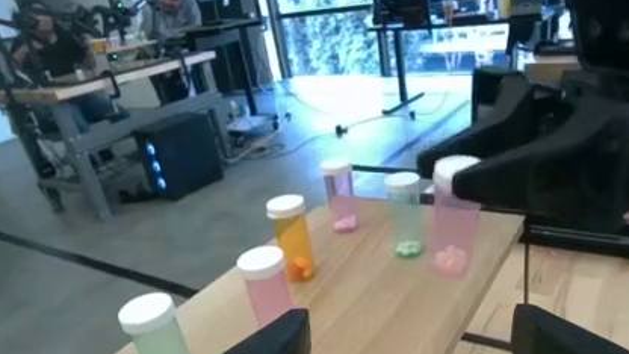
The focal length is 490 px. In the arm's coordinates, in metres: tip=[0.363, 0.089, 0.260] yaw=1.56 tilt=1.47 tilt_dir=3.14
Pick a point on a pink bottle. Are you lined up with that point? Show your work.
Pink bottle: at (260, 263)
Where the gripper would land if lowered straight down: below the picture
Gap right in the picture ≈ -0.076 m
Gap up in the picture ≈ 0.155 m
Picture right, in the arm's axes = (cos(yaw), sin(yaw)) = (cos(1.56), sin(1.56)) = (0.011, 1.000)
Picture up, in the arm's axes = (-sin(yaw), cos(yaw)) = (-1.000, 0.011)
Move = gap right × picture right + gap up × picture up = -0.076 × (0.011, 1.000) + 0.155 × (-1.000, 0.011) = (-0.156, -0.074) m
Goal = tip + move = (0.363, 0.089) + (-0.156, -0.074) = (0.207, 0.015) m
Length of the move = √((-0.156)² + (-0.074)²) = 0.173 m
Lined up (within 0.02 m)? 0.173 ≥ 0.02, so no
